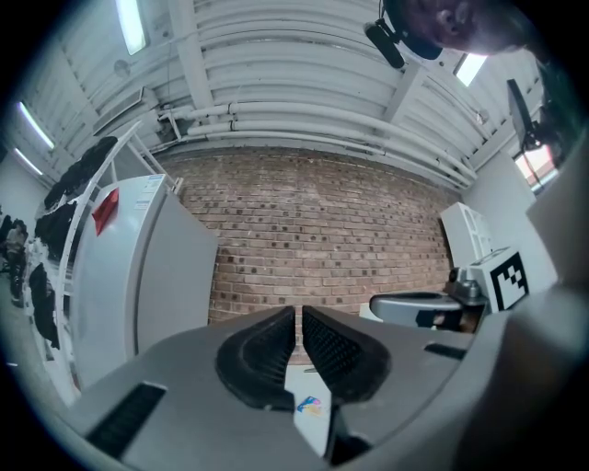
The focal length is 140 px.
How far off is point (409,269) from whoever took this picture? 36.2 inches
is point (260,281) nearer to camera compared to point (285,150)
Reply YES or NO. YES
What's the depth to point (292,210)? 39.8 inches
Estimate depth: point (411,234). 40.9 inches
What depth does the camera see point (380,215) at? 42.2 inches
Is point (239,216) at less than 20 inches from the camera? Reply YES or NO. NO
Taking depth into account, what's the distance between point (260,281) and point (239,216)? 19.2 inches
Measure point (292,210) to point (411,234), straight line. 43.2 inches
